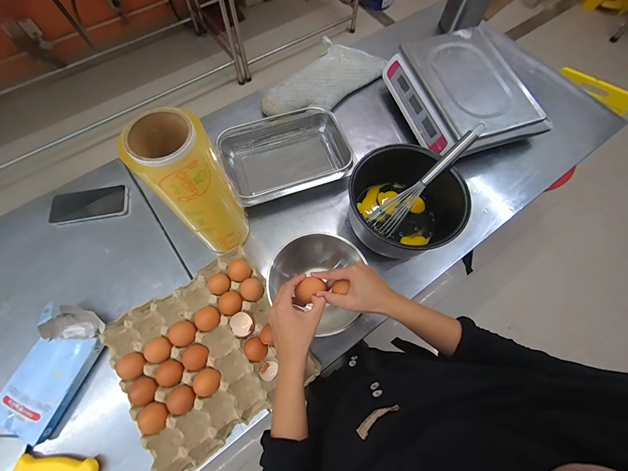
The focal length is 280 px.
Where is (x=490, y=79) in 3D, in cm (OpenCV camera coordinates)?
(43.4, -38.3, 69.3)

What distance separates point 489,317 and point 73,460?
5.866 ft

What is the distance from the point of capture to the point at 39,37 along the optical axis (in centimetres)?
175.2

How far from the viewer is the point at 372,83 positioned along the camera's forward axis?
83.6 cm

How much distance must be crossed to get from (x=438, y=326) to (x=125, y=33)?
8.572ft

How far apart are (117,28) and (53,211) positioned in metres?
1.950

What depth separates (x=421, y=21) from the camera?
1443 mm

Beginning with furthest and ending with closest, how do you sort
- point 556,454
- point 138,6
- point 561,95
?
point 138,6
point 561,95
point 556,454

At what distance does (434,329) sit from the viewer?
42.3cm

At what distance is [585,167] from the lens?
3.948 ft

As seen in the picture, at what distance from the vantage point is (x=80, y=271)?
24.24 inches

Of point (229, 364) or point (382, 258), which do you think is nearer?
point (229, 364)

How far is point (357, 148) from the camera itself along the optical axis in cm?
75.2

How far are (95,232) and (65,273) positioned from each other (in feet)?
0.335

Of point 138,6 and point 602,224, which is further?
point 138,6

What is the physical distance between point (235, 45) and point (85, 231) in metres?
1.601

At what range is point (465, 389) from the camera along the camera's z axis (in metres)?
0.270

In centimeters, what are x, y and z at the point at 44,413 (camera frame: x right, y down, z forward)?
(-46.1, 30.5, 48.3)

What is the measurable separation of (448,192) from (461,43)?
0.433m

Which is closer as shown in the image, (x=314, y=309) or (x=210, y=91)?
(x=314, y=309)

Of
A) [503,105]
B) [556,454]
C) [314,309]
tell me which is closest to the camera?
[556,454]

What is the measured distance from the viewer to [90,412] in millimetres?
513

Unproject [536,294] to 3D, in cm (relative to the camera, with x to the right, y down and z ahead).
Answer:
(122.6, 32.7, 155.6)
